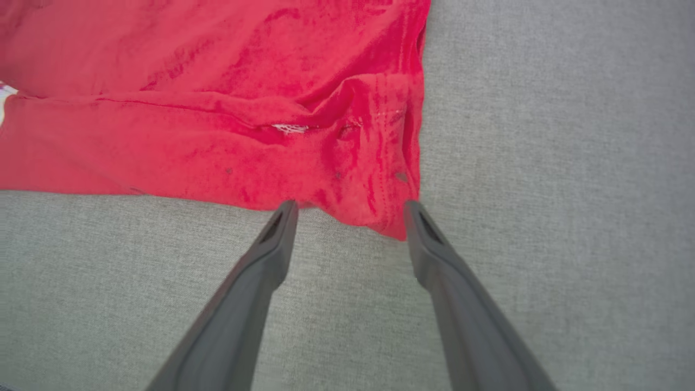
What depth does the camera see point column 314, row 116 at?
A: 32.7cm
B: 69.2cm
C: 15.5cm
C: 15.5cm
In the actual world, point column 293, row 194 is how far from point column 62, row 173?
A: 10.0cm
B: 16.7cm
B: 16.7cm
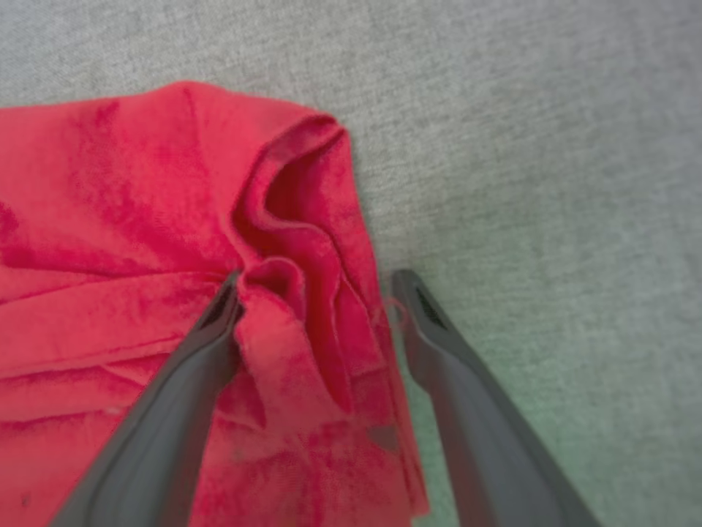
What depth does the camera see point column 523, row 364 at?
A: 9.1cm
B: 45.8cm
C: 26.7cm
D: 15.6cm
A: 9.1cm
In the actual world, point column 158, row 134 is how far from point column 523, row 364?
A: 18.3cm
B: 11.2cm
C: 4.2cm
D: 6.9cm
B: 11.2cm
